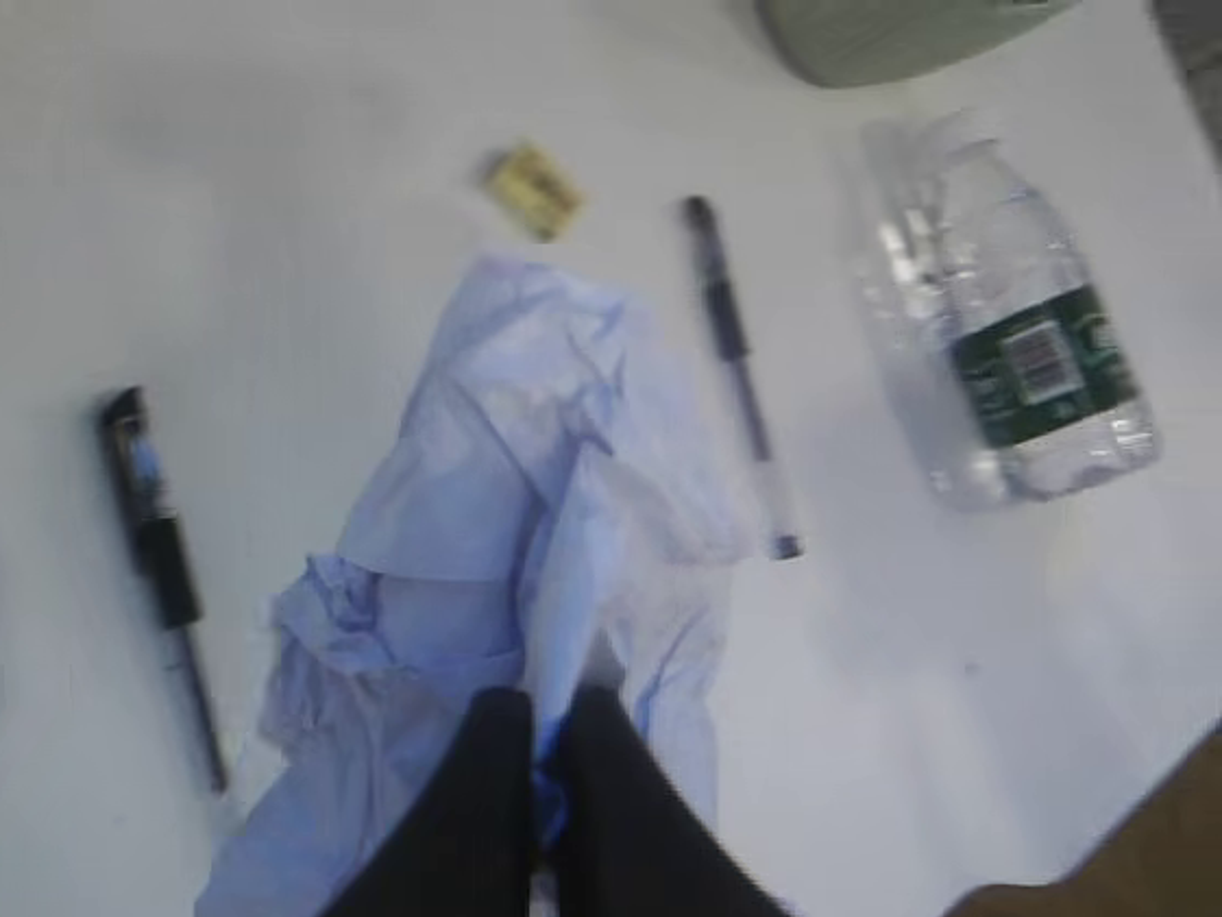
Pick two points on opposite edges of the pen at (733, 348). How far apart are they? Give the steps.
Physical size ~ 15.2 cm
Edges: (694, 196), (788, 559)
Size in pixels = sqrt((788 - 694)**2 + (559 - 196)**2) = 375 px
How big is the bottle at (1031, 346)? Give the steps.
Physical size ~ 17.2 cm
Edges: (935, 125), (1091, 484)
Size in pixels = sqrt((1091 - 935)**2 + (484 - 125)**2) = 391 px
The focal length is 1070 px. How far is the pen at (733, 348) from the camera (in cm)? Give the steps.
Depth = focal length * physical size / size in pixels = 1070 * 15.2 / 375 = 43.4 cm
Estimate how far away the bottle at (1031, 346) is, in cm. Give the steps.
Depth = focal length * physical size / size in pixels = 1070 * 17.2 / 391 = 47.1 cm
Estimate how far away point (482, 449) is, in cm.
13.9
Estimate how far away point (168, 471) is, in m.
0.311
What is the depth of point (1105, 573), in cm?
51.9
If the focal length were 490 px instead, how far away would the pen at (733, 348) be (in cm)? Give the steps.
Depth = focal length * physical size / size in pixels = 490 * 15.2 / 375 = 19.9 cm
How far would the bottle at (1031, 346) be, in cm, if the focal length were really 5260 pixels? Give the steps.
Depth = focal length * physical size / size in pixels = 5260 * 17.2 / 391 = 231.4 cm
